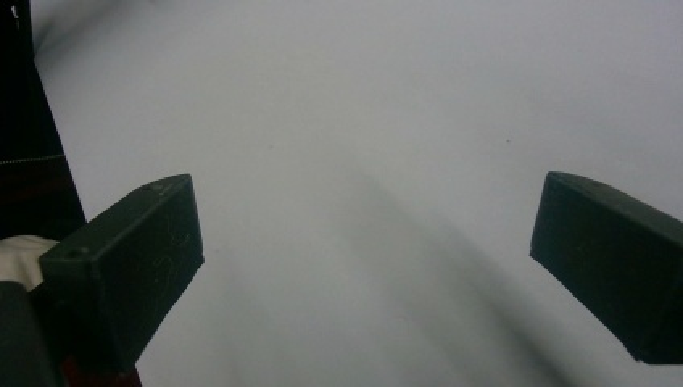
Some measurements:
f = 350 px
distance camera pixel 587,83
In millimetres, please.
About 154 millimetres.
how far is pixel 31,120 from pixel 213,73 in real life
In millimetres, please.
About 236 millimetres.
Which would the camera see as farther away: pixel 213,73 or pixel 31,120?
Pixel 31,120.
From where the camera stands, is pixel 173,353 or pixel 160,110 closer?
Pixel 173,353.
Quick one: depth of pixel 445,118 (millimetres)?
About 167 millimetres.
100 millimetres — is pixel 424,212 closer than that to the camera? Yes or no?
No.
